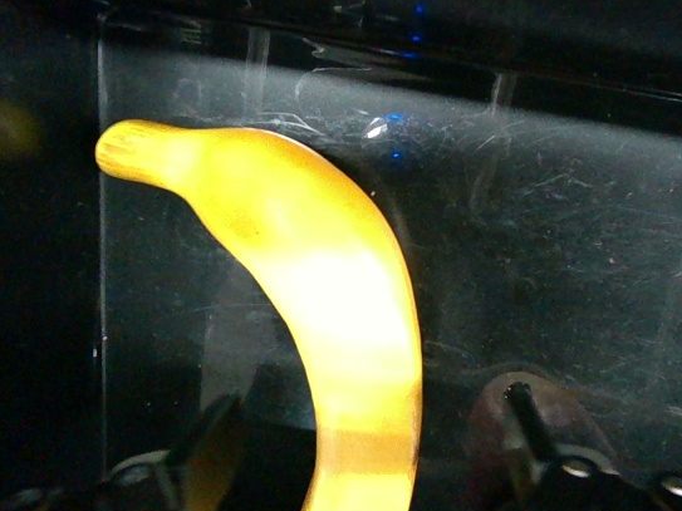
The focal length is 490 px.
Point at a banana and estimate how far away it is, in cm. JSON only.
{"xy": [341, 305], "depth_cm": 12.6}
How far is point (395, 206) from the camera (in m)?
0.158
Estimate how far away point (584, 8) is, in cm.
8.1
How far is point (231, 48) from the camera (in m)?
0.145
